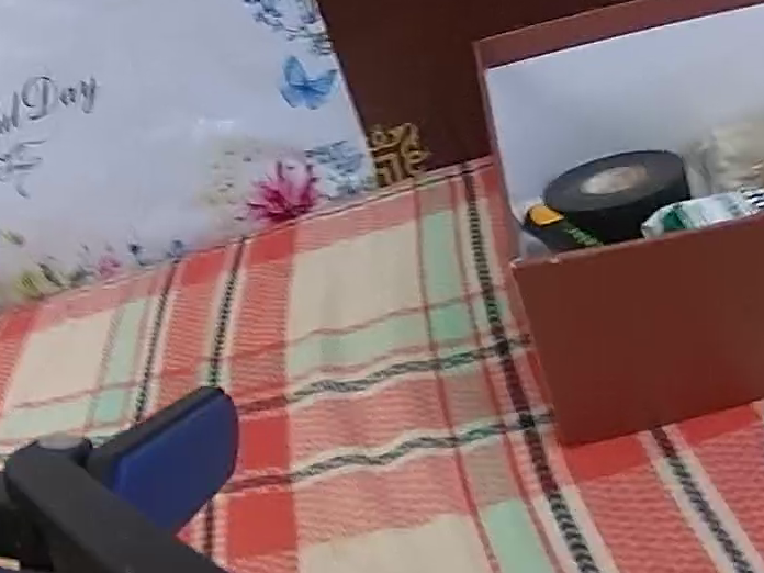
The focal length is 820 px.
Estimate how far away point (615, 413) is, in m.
0.322
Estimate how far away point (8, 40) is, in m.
0.455
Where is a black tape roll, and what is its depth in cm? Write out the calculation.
Location: (606, 197)
Opposite edges: (558, 211), (689, 182)
Span in pixels = √((689 - 558)² + (211 - 182)²) = 134 px
True span ≈ 6.7 cm
Distance = focal length · true span / span in pixels = 820 · 6.7 / 134 = 41.0 cm
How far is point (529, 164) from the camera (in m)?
0.460
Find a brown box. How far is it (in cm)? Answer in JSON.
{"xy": [654, 330], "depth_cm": 29.4}
